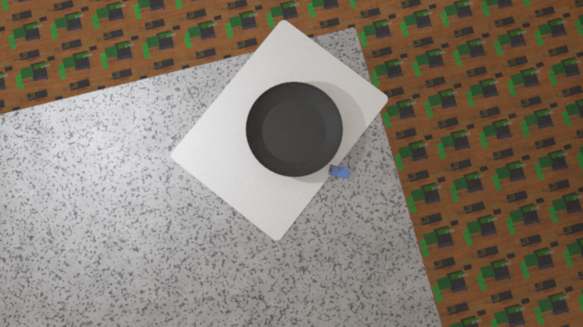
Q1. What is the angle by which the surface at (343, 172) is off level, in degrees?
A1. 1°

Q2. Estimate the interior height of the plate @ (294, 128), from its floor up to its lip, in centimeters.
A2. 2.9 centimeters

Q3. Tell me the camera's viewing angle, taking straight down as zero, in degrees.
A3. 7°

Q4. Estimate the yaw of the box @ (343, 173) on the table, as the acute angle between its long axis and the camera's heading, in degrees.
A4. 79°

